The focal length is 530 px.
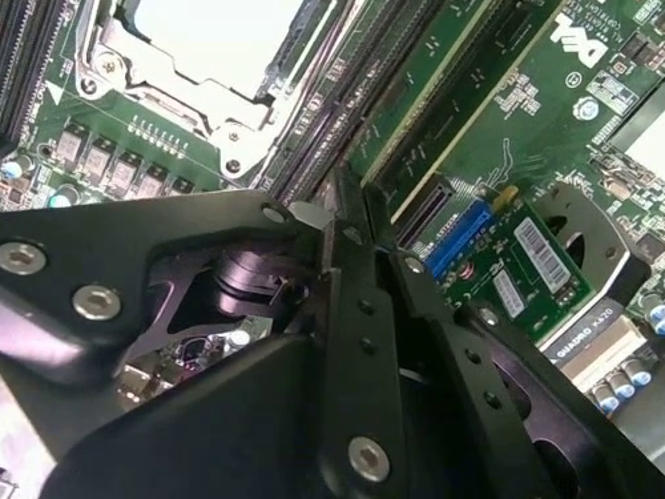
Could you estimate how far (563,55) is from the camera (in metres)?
0.171

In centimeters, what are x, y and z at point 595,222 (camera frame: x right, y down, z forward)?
(7.3, -0.7, 14.8)

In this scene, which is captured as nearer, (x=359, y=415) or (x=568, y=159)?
(x=359, y=415)

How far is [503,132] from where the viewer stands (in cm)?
18.5

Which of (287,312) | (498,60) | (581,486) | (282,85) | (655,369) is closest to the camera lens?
(581,486)

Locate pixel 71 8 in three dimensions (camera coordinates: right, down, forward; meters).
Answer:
(-0.084, -0.077, 0.162)

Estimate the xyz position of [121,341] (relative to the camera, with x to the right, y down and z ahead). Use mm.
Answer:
(-28, 12, 70)

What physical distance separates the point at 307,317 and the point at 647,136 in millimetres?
141

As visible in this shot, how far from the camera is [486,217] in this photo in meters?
0.191

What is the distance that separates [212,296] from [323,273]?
2.5 cm

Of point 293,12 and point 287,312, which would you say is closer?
point 287,312

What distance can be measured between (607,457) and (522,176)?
118 millimetres

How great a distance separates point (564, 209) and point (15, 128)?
18.6 cm

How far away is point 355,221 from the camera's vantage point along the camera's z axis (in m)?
0.139

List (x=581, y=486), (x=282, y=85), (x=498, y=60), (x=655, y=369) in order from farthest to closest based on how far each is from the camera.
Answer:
1. (x=655, y=369)
2. (x=282, y=85)
3. (x=498, y=60)
4. (x=581, y=486)

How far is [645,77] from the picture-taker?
175 millimetres

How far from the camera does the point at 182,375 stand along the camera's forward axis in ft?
0.755

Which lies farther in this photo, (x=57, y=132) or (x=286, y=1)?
(x=57, y=132)

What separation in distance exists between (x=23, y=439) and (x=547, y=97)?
17.6cm

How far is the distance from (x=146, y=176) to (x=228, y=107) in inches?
1.63

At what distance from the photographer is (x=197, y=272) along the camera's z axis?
10.7cm

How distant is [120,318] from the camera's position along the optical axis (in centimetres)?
7.2

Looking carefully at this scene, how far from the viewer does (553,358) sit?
14.7 cm
